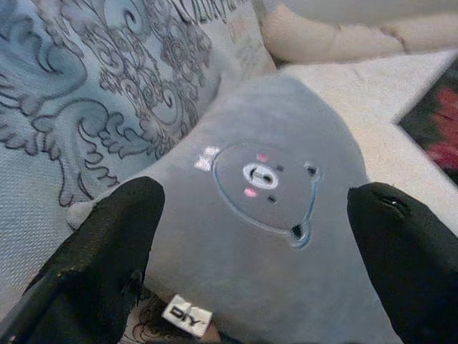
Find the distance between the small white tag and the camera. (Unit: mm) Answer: Approx. 181 millimeters.
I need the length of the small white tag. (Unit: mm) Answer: Approx. 29 millimeters.
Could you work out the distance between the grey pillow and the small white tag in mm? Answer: Approx. 74 millimeters.
